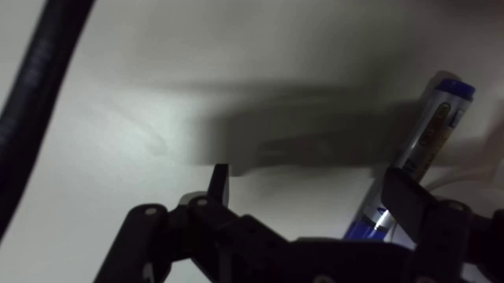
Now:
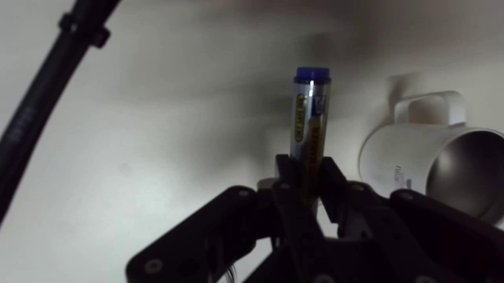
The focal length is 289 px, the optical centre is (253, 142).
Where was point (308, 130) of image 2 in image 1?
moved
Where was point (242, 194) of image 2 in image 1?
on the gripper
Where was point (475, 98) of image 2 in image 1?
out of view
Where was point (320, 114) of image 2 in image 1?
moved
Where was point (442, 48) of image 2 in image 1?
out of view
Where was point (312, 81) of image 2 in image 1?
moved
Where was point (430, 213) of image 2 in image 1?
on the gripper
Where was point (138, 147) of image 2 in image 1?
[83, 173]
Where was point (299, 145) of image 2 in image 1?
moved
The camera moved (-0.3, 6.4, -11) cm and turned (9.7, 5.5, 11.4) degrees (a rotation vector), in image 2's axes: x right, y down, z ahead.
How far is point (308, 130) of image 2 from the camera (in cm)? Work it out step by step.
In image 1: it moved, so can't triangulate
Estimated depth ~ 16.0 cm
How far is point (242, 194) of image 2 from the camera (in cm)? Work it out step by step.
In image 1: it moves with the camera, so can't triangulate
Estimated depth ~ 11.9 cm
